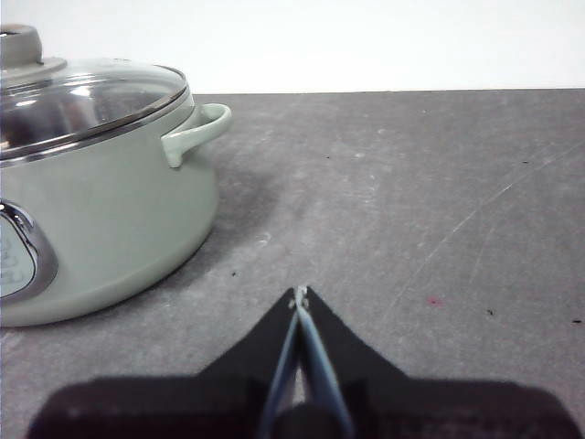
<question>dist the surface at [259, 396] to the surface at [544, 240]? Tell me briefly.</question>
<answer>About 35.1 centimeters, straight-line.</answer>
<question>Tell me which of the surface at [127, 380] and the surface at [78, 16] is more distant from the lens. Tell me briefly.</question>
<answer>The surface at [78, 16] sits farther back.</answer>
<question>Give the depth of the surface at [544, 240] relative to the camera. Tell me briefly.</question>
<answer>Somewhere near 34.7 centimeters.</answer>
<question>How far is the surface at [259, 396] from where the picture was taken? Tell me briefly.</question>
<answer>Depth: 6.7 centimeters.</answer>
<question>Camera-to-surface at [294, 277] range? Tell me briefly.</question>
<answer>Depth: 33.5 centimeters.</answer>
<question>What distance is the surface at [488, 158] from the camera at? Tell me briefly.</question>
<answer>Roughly 48.5 centimeters.</answer>
